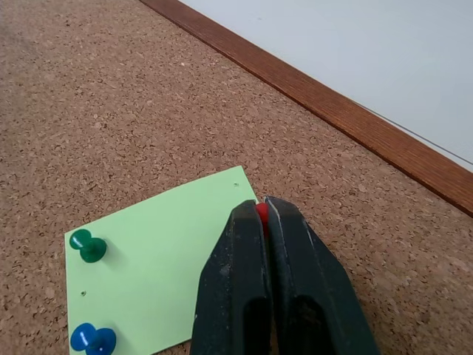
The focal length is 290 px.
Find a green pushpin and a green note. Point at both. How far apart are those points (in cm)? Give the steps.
Green pushpin: at (89, 245), depth ~ 9.6 cm
Green note: at (159, 259), depth ~ 9.9 cm
Gap across the image ~ 2.3 cm
Depth gap = 9.9 - 9.6 = 0.3 cm
Straight-line distance = sqrt(gap across the image**2 + depth gap**2) = sqrt(2.3**2 + 0.3**2) = 2.3 cm
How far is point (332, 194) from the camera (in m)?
0.111
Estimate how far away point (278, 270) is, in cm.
6.9
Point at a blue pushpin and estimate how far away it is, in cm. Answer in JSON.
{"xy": [92, 340], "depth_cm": 8.1}
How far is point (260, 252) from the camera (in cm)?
6.7
